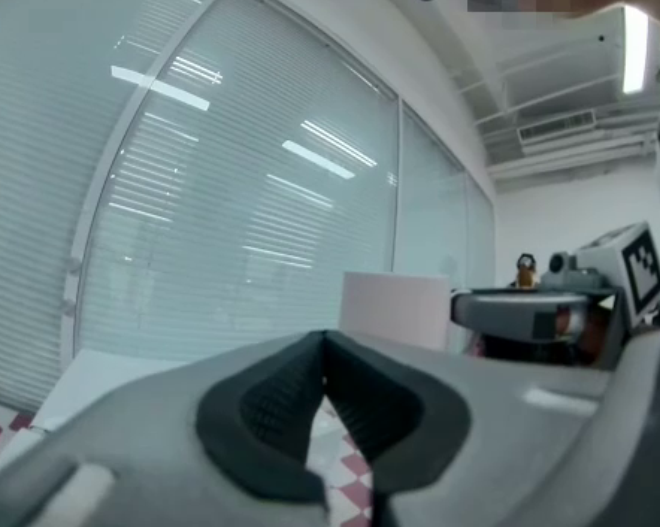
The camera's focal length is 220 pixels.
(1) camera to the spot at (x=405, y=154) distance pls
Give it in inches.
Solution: The depth is 47.8 in.
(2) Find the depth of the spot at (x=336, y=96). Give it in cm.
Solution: It's roughly 85.8 cm from the lens.
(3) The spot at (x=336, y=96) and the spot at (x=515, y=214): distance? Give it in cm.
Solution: Somewhere around 297.5 cm.
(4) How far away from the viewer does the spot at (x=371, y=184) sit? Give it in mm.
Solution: The depth is 1007 mm.
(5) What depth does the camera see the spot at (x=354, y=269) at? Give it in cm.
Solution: Its depth is about 94.8 cm.
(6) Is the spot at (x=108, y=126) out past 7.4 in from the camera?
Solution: yep
